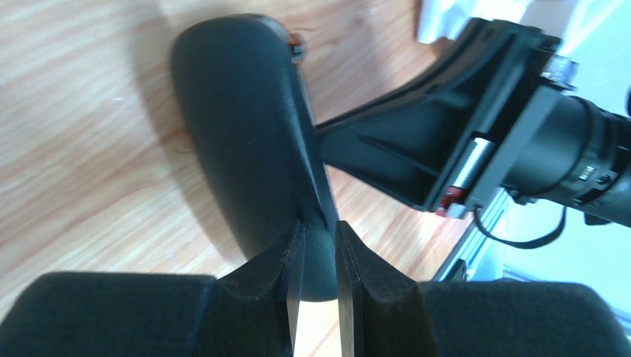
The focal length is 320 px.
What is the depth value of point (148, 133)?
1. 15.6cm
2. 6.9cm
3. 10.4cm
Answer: 1
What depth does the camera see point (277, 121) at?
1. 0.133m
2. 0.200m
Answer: 1
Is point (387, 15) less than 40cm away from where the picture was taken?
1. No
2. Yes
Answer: 2
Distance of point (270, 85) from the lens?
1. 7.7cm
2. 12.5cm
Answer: 2
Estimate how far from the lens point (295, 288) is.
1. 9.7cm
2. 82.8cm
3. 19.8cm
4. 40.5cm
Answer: 1
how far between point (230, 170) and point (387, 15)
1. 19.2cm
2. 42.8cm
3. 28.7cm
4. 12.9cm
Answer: 1
